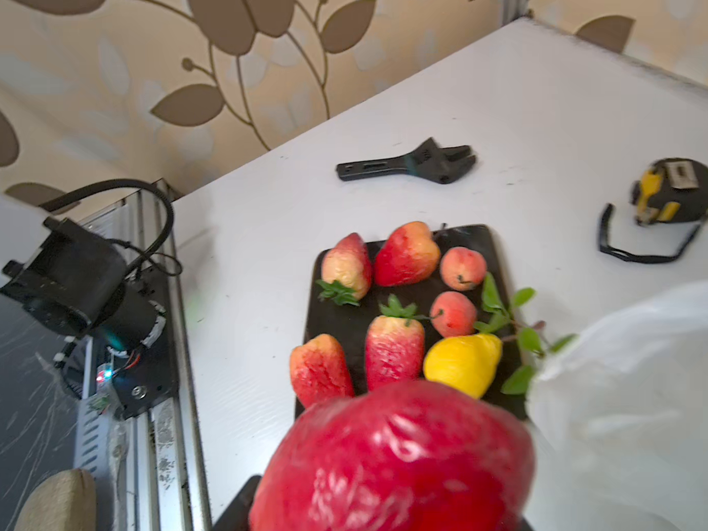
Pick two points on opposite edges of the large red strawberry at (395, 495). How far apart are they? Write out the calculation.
True span ≈ 5.5 cm
Edges: (255, 495), (527, 495)
Span in the image = 527 - 255 = 272 px
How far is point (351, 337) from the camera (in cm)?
35.0
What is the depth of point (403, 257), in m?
0.342
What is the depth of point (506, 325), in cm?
30.3
